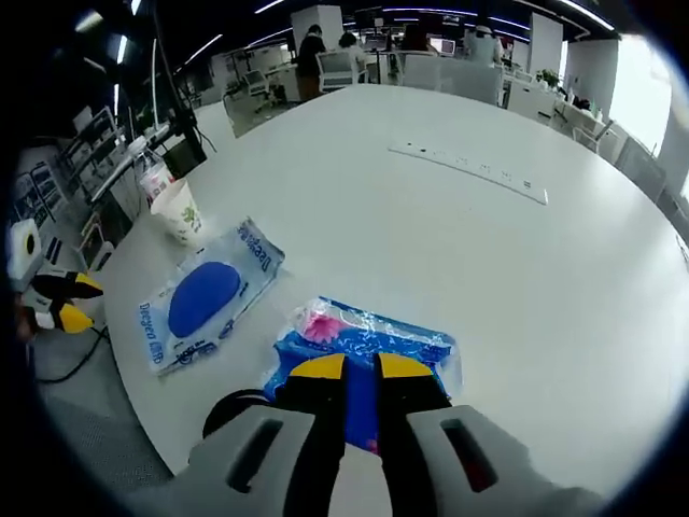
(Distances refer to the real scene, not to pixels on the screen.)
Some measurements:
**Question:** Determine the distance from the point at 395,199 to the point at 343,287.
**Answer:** About 140 mm.

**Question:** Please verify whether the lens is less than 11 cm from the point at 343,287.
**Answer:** No.

